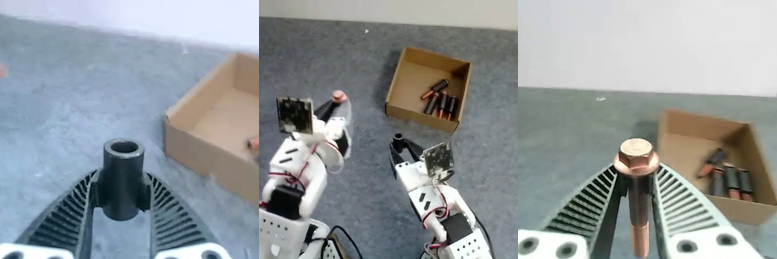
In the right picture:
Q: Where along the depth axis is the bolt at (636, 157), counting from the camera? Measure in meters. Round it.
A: 0.11 meters
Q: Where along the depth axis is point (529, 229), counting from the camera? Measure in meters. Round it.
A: 0.27 meters
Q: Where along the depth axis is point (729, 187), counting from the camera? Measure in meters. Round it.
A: 0.35 meters
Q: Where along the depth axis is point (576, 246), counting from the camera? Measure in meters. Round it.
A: 0.07 meters
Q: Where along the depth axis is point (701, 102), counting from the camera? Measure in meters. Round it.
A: 0.53 meters
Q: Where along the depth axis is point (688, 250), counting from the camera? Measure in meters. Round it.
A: 0.08 meters
